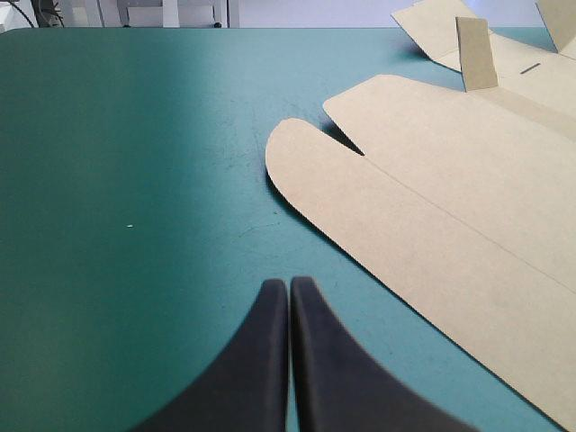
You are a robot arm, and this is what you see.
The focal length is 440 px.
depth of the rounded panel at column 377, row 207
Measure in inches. 15.8 inches.
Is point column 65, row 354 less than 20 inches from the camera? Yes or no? Yes.
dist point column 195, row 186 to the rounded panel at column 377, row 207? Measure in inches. 6.6 inches.
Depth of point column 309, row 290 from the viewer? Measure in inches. 4.2 inches.
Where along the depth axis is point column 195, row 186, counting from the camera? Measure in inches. 16.1 inches.
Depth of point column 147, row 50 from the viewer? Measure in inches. 24.2 inches.
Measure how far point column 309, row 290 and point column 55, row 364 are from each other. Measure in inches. 9.4 inches.
